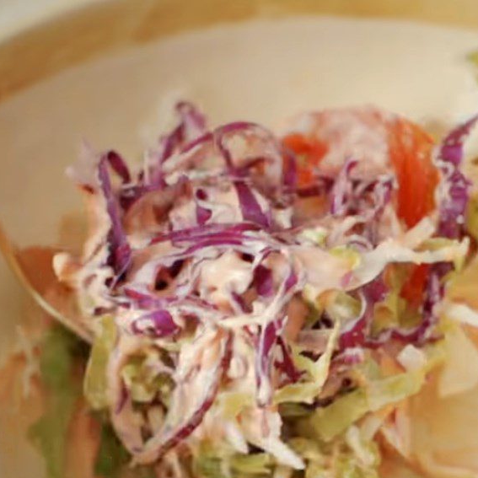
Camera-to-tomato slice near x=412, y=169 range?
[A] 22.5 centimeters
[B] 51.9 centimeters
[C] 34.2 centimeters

C

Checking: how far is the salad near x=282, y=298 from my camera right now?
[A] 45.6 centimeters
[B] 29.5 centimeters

B

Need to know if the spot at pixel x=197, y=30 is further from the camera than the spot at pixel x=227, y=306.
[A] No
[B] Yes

B

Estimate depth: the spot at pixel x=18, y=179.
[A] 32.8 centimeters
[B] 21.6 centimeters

A

